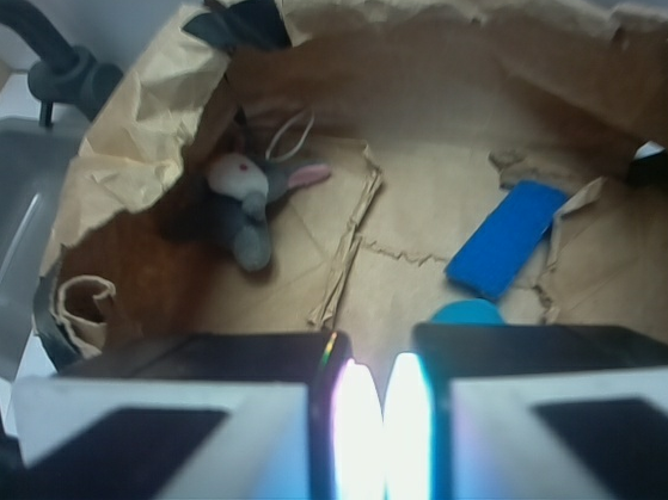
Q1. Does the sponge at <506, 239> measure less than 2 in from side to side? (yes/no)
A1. Yes

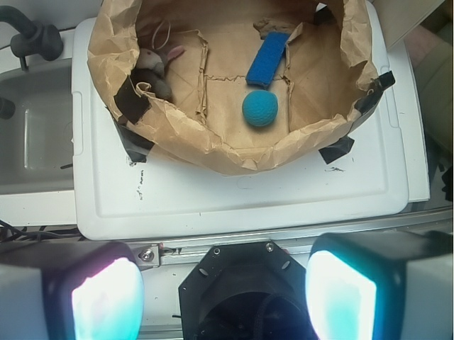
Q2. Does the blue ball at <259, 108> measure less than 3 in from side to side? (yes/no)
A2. Yes

